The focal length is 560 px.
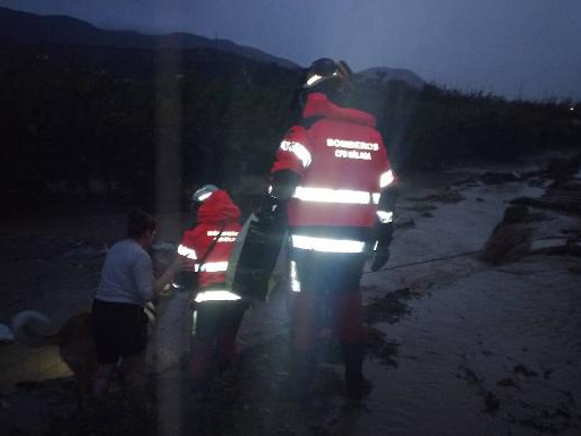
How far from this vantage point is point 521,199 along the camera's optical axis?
1476cm

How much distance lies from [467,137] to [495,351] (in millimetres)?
26066

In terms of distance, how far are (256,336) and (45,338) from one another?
207 centimetres

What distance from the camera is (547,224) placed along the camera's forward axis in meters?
10.6

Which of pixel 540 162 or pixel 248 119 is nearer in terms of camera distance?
pixel 248 119

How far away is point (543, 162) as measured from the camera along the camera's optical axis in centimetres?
2924

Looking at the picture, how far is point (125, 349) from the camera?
13.0 feet

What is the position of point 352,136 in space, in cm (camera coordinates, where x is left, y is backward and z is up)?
(-41, -368, 54)

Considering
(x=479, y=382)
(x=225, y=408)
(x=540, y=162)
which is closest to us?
(x=225, y=408)

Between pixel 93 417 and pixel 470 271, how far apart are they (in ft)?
20.9

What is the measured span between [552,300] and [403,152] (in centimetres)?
1887

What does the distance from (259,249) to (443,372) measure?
1765 mm

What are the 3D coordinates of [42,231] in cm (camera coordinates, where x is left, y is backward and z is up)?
(496, -1133, -27)

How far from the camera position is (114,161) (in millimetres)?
13582

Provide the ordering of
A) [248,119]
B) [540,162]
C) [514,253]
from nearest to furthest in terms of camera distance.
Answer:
[514,253] → [248,119] → [540,162]

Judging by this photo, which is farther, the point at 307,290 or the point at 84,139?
the point at 84,139

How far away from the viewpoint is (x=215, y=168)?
14.8m

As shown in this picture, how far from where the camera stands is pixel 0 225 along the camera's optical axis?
1159 centimetres

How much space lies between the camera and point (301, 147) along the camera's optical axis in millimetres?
3515

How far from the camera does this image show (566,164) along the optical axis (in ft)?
77.0

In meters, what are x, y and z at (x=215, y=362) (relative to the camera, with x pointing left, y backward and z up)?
(0.59, -4.42, -1.14)

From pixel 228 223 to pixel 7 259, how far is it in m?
6.58

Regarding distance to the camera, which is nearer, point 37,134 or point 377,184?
point 377,184
